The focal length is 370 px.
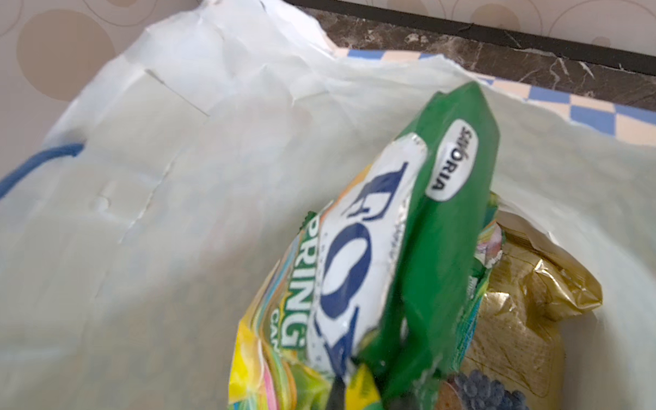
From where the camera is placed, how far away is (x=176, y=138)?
0.18m

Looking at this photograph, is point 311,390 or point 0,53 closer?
point 311,390

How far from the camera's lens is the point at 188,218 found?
211 millimetres

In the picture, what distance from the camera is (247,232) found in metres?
0.25

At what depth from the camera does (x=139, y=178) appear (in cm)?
17.9

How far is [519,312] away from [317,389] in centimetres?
19.6

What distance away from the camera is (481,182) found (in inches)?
3.47

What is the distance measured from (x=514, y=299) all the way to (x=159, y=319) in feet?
0.72

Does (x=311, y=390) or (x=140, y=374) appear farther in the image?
(x=140, y=374)

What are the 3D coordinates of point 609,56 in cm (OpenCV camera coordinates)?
(28.1, -13.8, 32.2)

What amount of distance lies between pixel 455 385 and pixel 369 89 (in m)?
0.21

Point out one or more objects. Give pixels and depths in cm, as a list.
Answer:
- green-yellow packet [415, 246]: 8.1 cm
- gold foil bag [517, 319]: 24.2 cm

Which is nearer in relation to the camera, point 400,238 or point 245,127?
point 400,238

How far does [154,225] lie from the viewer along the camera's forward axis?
7.74 inches

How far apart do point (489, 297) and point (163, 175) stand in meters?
0.22

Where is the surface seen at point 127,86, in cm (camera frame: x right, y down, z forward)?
(-7.6, -4.3, 14.8)

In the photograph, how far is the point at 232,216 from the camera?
0.23 meters

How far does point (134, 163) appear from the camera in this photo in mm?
171
